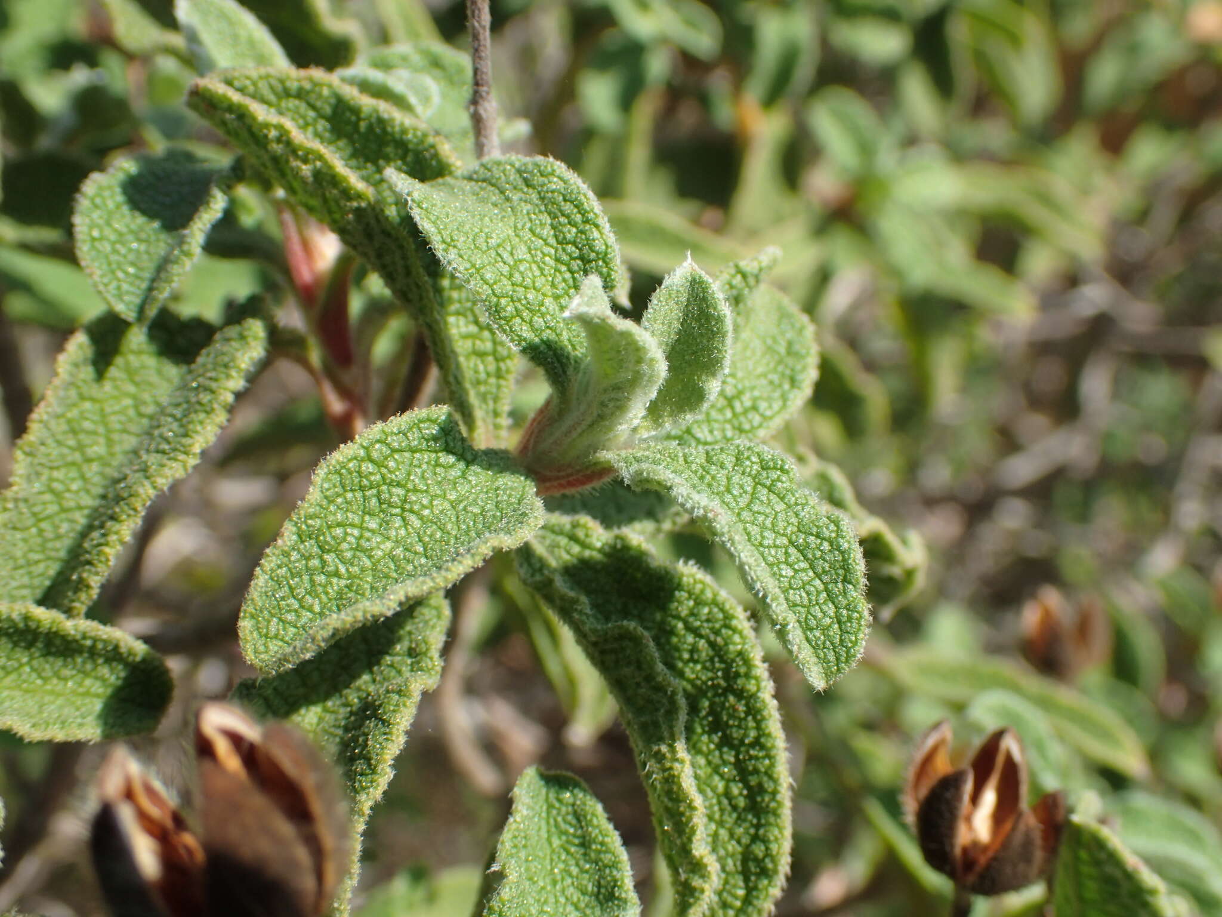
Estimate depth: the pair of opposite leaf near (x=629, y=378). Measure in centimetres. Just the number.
9.0

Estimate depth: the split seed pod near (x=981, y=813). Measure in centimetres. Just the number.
10.3

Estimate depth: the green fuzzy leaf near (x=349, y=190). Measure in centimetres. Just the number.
9.3

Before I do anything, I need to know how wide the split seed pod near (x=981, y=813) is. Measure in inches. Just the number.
0.4

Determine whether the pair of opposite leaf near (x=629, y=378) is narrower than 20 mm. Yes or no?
Yes.

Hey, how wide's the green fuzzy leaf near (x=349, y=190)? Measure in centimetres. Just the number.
0.8

